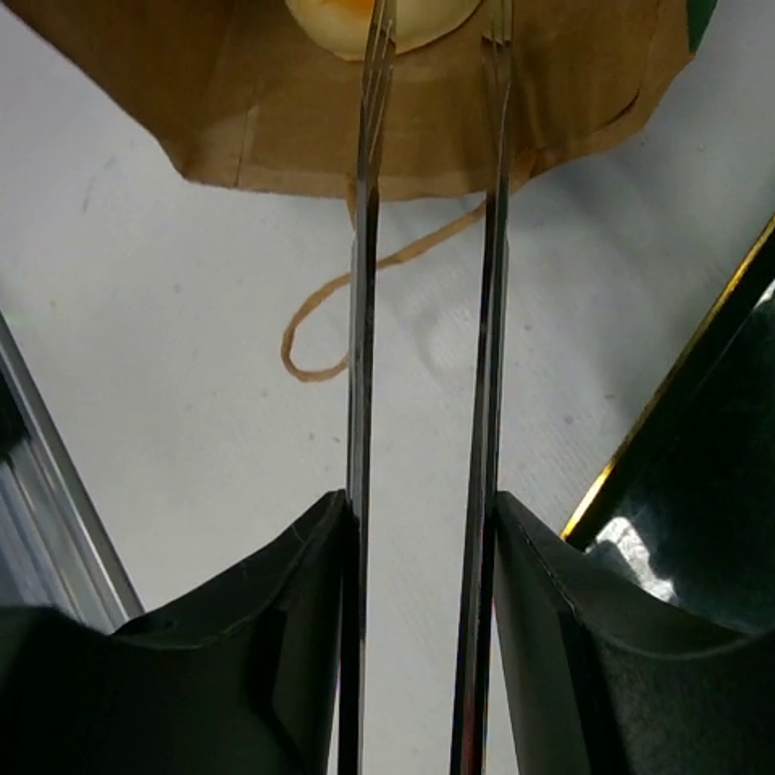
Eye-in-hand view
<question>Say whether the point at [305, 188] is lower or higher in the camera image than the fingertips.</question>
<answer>higher</answer>
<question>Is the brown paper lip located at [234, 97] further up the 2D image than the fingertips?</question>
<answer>yes</answer>
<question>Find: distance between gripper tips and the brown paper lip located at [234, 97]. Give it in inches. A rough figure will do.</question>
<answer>approx 7 in</answer>
